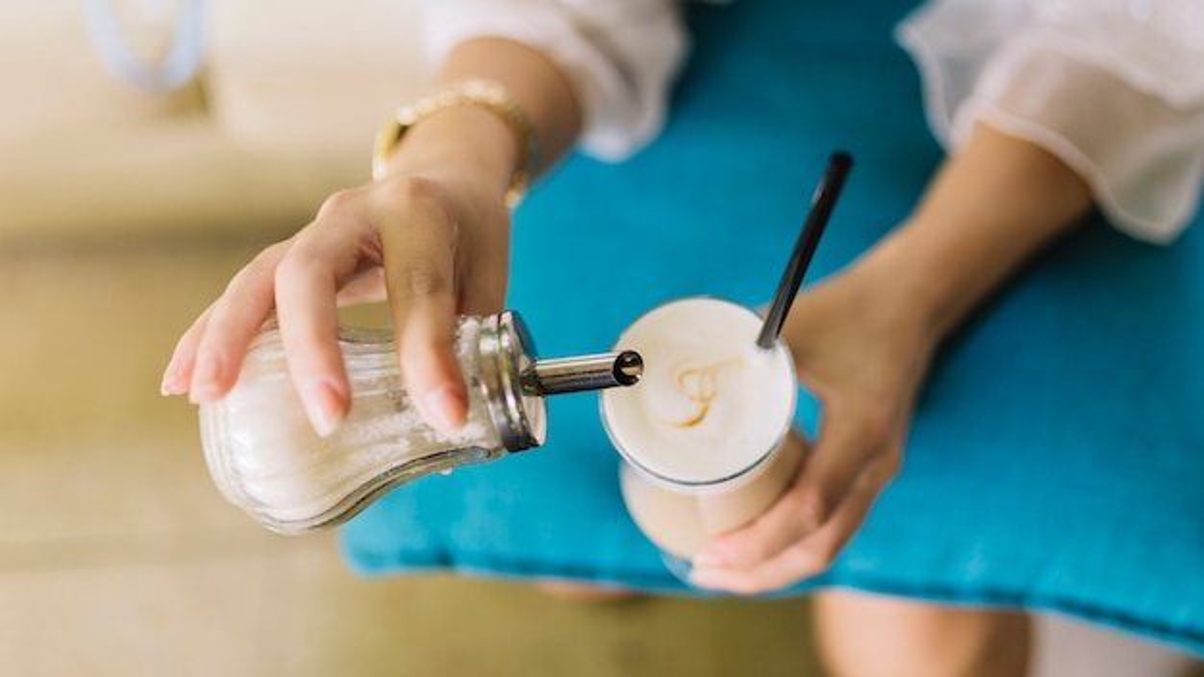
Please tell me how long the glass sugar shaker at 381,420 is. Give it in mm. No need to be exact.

162

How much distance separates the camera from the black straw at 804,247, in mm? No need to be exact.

642

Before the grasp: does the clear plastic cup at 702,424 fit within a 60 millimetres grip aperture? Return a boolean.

False

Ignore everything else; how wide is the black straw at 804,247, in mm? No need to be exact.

8

